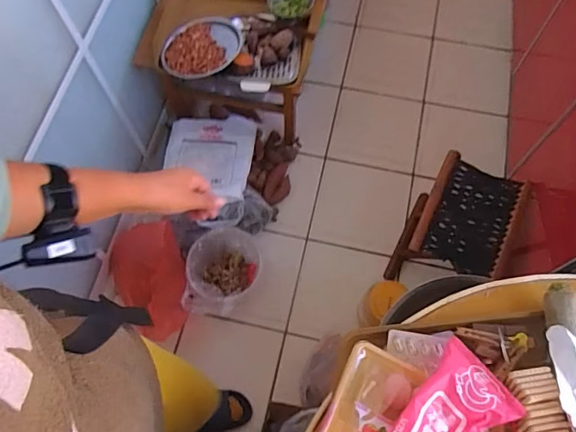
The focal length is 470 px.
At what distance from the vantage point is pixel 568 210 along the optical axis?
52.90 inches

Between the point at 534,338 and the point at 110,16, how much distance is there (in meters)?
1.293

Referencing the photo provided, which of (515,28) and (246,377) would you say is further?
(515,28)

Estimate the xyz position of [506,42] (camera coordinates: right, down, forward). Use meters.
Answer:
(0.839, -0.667, 1.810)

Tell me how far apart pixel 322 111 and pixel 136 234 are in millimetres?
819

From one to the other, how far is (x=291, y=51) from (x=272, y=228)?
56.4 cm

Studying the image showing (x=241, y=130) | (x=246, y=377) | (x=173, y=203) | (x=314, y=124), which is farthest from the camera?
(x=314, y=124)

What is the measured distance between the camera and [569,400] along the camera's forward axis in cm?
55.3

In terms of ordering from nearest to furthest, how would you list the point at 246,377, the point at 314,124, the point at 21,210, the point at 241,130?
the point at 21,210
the point at 246,377
the point at 241,130
the point at 314,124

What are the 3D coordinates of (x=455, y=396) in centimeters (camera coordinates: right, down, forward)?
(19.4, 20.9, 54.5)

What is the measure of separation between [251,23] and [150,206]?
962mm

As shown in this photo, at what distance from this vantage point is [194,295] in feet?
4.273

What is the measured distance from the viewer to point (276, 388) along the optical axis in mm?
1328

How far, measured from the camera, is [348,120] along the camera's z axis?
5.749 ft

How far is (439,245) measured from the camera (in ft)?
4.027

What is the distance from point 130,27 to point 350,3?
37.30 inches

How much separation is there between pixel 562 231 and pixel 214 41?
1139 mm

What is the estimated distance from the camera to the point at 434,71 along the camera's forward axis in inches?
71.52

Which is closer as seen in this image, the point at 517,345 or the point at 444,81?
the point at 517,345

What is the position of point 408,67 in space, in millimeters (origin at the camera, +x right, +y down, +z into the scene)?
(467, -577, 1829)

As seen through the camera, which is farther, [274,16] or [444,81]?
[444,81]

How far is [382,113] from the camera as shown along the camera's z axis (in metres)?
1.757

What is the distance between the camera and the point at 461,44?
1.865m
